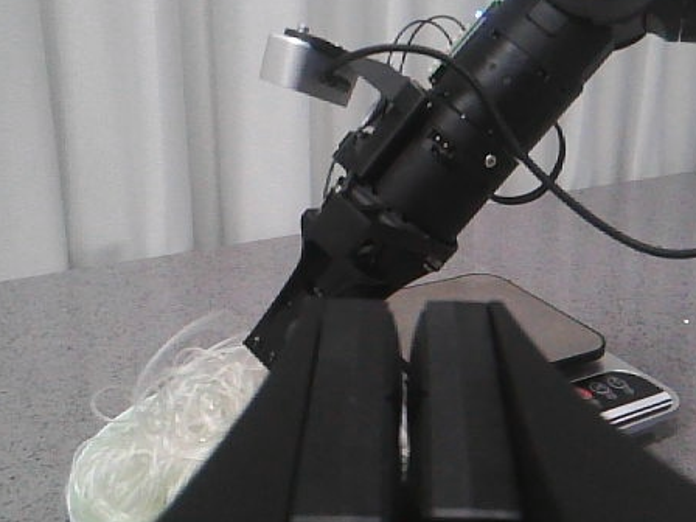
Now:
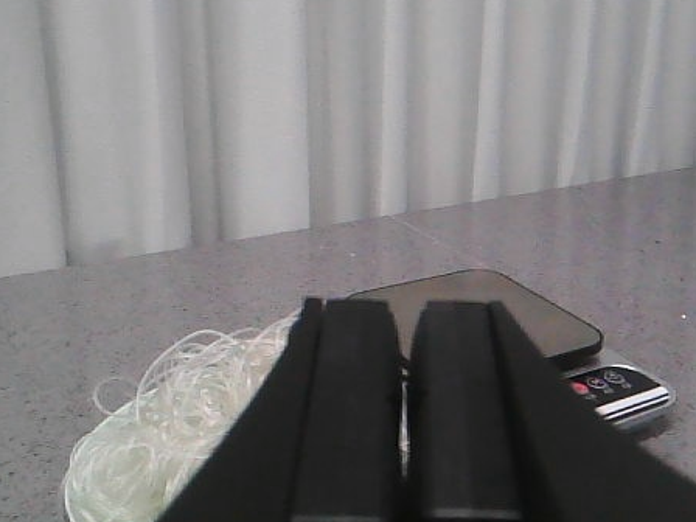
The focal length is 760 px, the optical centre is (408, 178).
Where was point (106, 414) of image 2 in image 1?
[106, 420]
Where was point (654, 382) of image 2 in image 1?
[657, 388]
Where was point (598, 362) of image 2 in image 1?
[601, 367]
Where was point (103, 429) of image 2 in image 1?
[105, 434]
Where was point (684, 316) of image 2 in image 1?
[686, 321]
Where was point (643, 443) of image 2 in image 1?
[646, 448]
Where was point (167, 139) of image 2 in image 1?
[169, 142]
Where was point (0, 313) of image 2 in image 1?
[2, 316]
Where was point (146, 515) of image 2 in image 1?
[148, 520]
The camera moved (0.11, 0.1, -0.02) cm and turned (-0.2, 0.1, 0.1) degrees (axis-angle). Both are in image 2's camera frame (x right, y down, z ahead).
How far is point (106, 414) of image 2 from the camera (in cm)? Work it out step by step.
Match in image 1: (106, 420)
Lens distortion: small
Corrected for the turn = (106, 420) rotated by (0.2, -0.1, -0.1) degrees = (105, 418)
Shift in y = 418 − 414 = 4 px, too small to triangulate
Estimated depth ≈ 46.9 cm
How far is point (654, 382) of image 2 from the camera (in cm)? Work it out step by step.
Match in image 1: (657, 388)
Lens distortion: small
Corrected for the turn = (657, 388) rotated by (0.2, -0.1, -0.1) degrees = (656, 385)
Shift in y = 385 − 382 = 3 px, too small to triangulate
Estimated depth ≈ 47.0 cm
